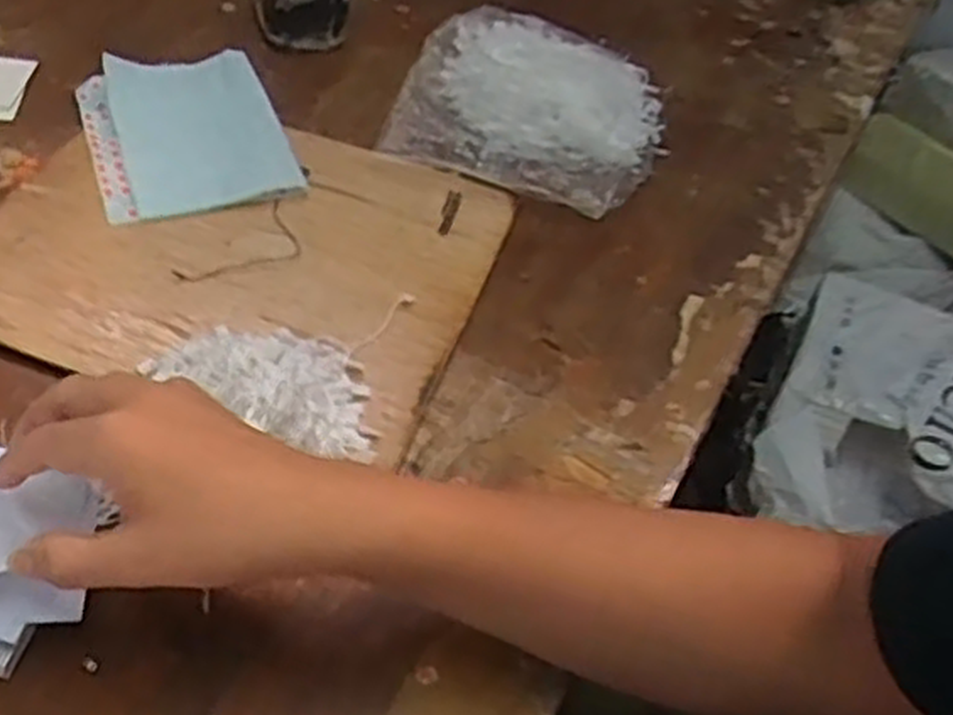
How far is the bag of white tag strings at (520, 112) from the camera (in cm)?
67.4
